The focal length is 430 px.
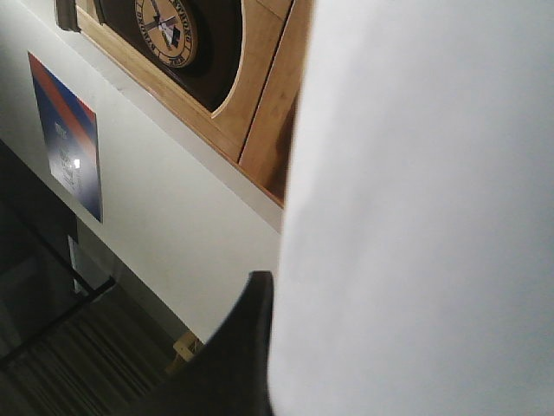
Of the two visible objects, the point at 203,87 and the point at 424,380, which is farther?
the point at 203,87

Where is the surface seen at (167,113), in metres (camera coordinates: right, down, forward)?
(-0.260, -0.192, 1.035)

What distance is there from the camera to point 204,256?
1251 mm

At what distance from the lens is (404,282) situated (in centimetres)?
6.4

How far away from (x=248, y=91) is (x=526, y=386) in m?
0.785

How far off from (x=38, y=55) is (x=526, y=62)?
4.742 ft

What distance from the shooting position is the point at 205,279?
4.362 feet

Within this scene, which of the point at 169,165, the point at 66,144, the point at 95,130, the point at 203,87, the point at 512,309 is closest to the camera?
the point at 512,309

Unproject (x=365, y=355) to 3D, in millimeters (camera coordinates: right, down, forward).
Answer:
(15, 27, 71)

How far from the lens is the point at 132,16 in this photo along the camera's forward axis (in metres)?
0.902

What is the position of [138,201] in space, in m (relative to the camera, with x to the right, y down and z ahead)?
(-0.426, 0.025, 1.341)

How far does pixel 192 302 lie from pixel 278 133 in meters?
0.880

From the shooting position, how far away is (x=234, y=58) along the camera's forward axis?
0.791 metres

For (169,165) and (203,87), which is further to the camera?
(169,165)

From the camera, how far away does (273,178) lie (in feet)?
2.989

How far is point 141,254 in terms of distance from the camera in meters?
1.558

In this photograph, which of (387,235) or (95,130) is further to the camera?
(95,130)

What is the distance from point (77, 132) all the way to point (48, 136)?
24.3 centimetres

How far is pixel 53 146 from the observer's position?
60.26 inches

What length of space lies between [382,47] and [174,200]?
1174mm

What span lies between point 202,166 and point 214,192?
0.072 m

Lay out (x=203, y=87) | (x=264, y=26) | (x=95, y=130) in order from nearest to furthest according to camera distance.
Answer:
(x=264, y=26)
(x=203, y=87)
(x=95, y=130)

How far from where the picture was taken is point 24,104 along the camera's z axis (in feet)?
4.915
